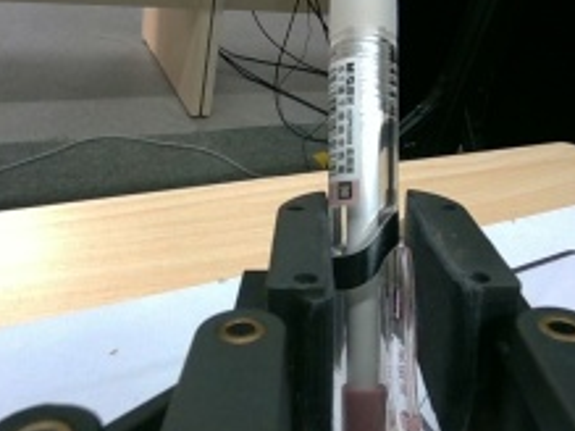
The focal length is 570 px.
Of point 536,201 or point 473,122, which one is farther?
point 473,122

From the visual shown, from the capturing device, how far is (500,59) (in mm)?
1228

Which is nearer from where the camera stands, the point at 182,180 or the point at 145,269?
the point at 145,269

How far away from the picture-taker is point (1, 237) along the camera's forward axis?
0.987ft

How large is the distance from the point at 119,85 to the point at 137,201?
1.579 meters

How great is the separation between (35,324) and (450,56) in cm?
121.9

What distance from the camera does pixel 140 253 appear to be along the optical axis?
31.0 centimetres

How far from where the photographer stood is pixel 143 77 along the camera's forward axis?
1.878 meters

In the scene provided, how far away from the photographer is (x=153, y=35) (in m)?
1.992

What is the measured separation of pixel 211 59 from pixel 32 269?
56.22 inches

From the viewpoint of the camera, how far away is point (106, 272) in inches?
11.63

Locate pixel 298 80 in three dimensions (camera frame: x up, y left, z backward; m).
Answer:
(0.490, -0.041, -2.053)

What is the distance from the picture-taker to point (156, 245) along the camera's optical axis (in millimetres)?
317

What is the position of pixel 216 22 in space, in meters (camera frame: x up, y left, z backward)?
(0.525, 0.190, -1.548)

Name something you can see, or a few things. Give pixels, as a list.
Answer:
- pen (363,132)

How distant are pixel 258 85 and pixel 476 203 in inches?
65.49

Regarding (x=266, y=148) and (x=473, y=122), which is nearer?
(x=473, y=122)

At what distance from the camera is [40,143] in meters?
1.497
